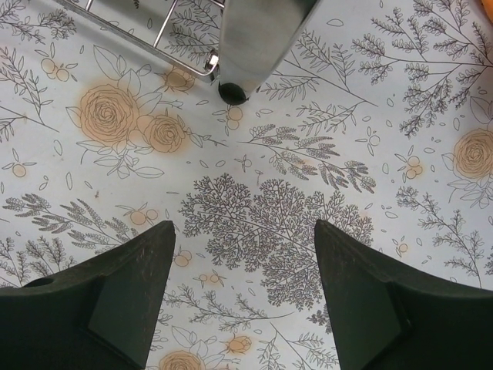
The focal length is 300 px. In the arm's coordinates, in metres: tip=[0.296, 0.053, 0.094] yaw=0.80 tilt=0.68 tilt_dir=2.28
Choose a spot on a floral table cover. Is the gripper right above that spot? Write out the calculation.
Floral table cover: pixel (269, 209)
Spot straight below the gripper: (237, 192)
Gap right in the image ~ 0.025 m
Gap up in the image ~ -0.013 m
Image right, in the arm's axes = (cos(yaw), sin(yaw)) = (cos(0.80), sin(0.80)) = (0.697, 0.717)
Image up, in the arm's axes = (-sin(yaw), cos(yaw)) = (-0.717, 0.697)
Move = gap right * image right + gap up * image up = 0.025 * (0.697, 0.717) + (-0.013) * (-0.717, 0.697) = (0.027, 0.009) m
Target = tip + move = (0.296, 0.053) + (0.027, 0.009) = (0.323, 0.062) m
Length of the move = sqrt(0.027**2 + 0.009**2) = 0.028 m
Lined up (within 0.02 m)? 0.028 >= 0.02, so no
